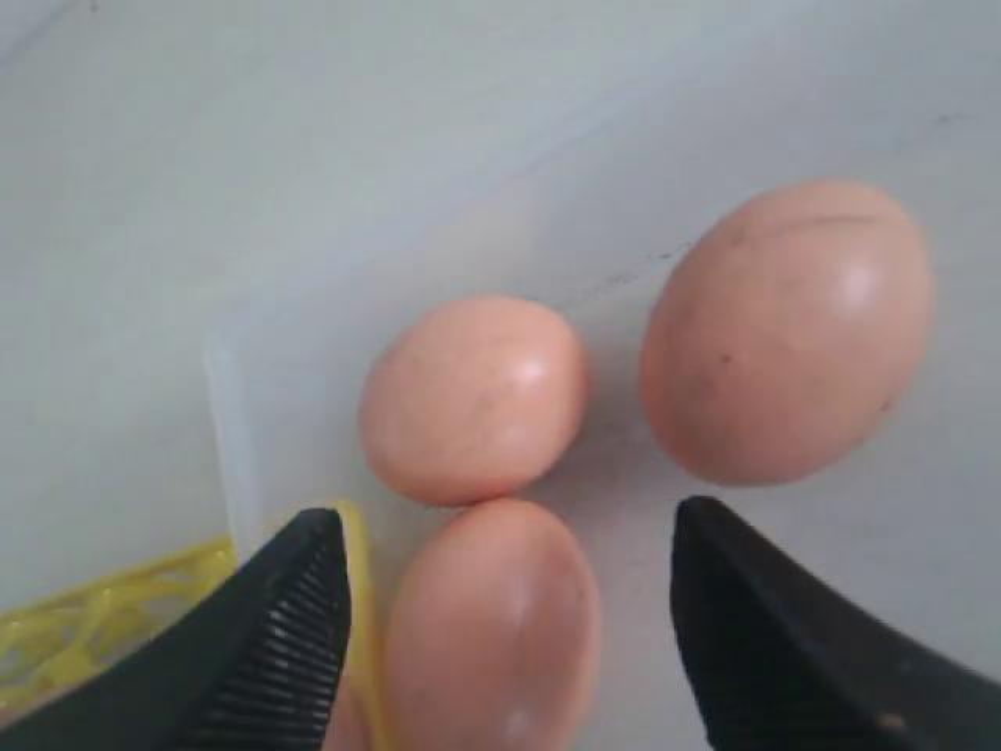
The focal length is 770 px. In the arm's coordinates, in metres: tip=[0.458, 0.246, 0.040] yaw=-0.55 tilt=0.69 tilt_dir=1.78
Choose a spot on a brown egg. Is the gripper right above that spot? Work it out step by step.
Brown egg: at (784, 344)
Spot straight below the gripper: (587, 540)
Offset right in the image ≈ 0.040 m
Offset up in the image ≈ 0.034 m
Image right, in the arm's axes = (cos(yaw), sin(yaw)) = (cos(-0.55), sin(-0.55)) = (0.853, -0.523)
Image up, in the arm's axes = (-sin(yaw), cos(yaw)) = (0.523, 0.853)
Move = offset right × image right + offset up × image up = 0.040 × (0.853, -0.523) + 0.034 × (0.523, 0.853) = (0.052, 0.008) m
Target = tip + move = (0.458, 0.246) + (0.052, 0.008) = (0.510, 0.254) m
Length of the move = √(0.052² + 0.008²) = 0.053 m
Lined up (within 0.02 m)? 0.053 ≥ 0.02, so no
